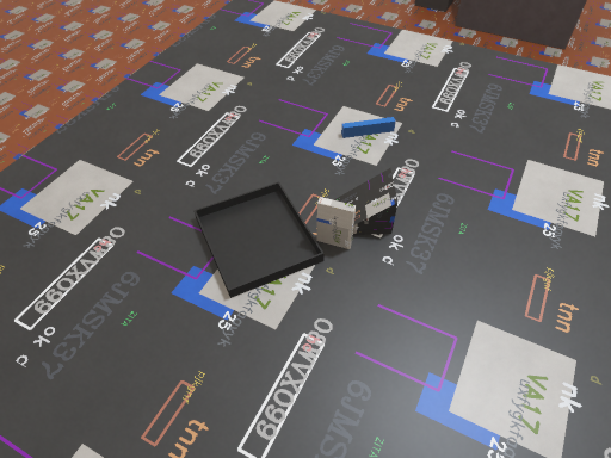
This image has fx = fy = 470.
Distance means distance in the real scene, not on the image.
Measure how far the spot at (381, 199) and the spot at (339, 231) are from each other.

65 mm

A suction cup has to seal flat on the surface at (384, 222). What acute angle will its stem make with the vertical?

90°

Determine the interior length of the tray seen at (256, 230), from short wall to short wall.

130 mm

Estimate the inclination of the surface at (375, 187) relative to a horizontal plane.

39°

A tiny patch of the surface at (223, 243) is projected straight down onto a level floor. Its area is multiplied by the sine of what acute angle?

90°

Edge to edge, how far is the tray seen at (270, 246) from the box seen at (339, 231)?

6 mm

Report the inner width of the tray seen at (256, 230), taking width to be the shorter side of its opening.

115 mm

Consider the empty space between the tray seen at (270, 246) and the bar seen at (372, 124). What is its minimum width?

143 mm

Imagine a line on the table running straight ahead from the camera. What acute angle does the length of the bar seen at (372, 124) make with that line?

80°

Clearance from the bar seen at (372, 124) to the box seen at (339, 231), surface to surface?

194 mm

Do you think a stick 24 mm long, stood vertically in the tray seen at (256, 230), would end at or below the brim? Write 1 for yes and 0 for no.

0

